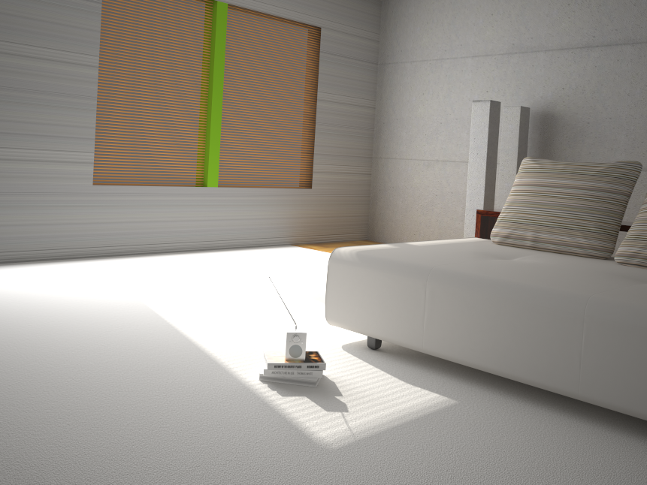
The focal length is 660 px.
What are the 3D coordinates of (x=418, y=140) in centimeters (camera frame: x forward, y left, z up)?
(814, -118, 126)

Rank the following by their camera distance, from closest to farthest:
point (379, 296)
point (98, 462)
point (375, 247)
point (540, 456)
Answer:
1. point (98, 462)
2. point (540, 456)
3. point (379, 296)
4. point (375, 247)

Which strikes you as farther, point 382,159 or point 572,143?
point 382,159

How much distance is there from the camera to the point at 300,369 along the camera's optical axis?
304 cm

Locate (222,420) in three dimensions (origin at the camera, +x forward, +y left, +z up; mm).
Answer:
(2584, 385, -671)

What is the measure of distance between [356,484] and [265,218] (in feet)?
18.0

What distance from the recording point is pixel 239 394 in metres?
2.87

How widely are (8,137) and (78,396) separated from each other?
3427 mm

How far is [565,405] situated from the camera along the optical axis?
9.88 feet

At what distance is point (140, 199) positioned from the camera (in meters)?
6.32

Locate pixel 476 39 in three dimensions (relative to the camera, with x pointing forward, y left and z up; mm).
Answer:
(7489, -1763, 2330)

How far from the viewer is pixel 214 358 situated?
334 cm

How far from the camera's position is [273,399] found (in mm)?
2847

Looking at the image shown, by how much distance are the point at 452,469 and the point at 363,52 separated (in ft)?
22.2

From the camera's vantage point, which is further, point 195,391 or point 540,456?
point 195,391

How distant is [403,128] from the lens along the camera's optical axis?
8.28m

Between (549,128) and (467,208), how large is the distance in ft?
4.36

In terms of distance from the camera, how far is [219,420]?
2582 millimetres

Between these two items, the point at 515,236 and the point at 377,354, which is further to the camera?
the point at 515,236

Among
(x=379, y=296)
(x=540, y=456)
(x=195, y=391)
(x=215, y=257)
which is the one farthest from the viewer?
(x=215, y=257)

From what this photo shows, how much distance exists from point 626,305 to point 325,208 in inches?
222

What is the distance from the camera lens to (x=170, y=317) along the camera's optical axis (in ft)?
13.4

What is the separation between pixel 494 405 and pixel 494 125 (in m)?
4.07
